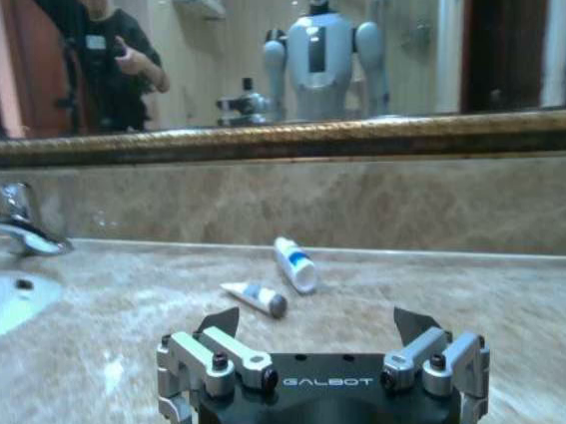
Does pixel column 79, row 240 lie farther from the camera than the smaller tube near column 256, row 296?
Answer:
yes
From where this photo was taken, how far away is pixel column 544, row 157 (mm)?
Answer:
486
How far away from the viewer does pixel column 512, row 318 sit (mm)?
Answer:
375
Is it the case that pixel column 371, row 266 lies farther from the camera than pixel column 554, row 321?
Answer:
yes
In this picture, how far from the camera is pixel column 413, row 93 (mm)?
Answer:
2918
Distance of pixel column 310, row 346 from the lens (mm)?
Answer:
365
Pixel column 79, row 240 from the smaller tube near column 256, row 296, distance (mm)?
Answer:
536
